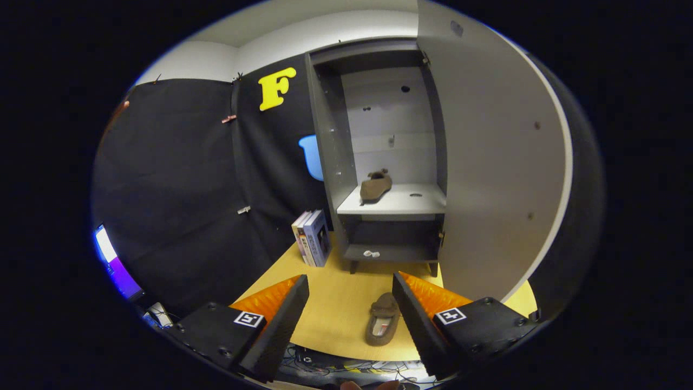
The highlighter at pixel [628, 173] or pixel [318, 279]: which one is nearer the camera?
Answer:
The camera can't see the highlighter from here.
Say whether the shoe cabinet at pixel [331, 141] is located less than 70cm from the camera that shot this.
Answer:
yes
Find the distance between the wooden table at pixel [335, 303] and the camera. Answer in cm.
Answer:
It's 52.3cm away.
